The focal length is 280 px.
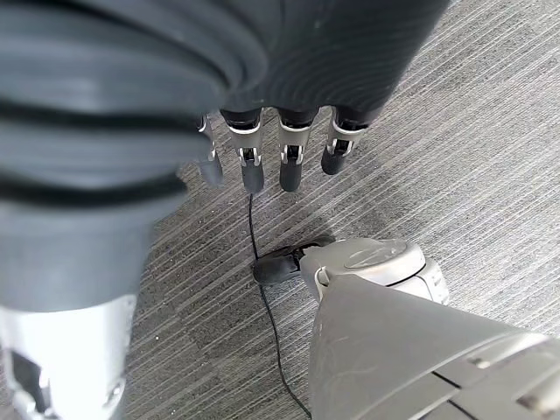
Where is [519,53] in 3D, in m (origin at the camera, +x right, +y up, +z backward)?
(0.466, 0.316, -0.493)

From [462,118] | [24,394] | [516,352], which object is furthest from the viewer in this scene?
[462,118]

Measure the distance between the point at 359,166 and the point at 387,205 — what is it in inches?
3.66

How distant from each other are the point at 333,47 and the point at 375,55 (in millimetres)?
13

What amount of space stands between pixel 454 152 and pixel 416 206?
0.121 metres

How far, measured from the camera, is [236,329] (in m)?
0.589

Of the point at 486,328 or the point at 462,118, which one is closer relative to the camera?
the point at 486,328

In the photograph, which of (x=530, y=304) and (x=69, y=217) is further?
(x=530, y=304)

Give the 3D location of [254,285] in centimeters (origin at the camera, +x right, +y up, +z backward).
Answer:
(-2.3, -12.7, -58.0)

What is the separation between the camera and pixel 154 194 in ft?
0.189

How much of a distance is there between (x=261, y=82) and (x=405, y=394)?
0.405 feet

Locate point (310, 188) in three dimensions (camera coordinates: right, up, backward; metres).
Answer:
(0.090, 0.075, -0.554)

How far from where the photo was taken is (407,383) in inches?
4.45

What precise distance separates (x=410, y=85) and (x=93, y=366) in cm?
62.7

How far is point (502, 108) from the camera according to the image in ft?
1.647

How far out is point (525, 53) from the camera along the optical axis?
491 millimetres

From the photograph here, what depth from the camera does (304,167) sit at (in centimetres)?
55.2

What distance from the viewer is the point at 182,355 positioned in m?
0.605

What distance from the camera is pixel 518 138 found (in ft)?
1.647

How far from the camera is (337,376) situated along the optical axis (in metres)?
0.147

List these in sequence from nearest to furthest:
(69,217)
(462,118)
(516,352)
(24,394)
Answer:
(69,217), (24,394), (516,352), (462,118)

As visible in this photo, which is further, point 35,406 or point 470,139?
point 470,139

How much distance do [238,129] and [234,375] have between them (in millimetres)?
575
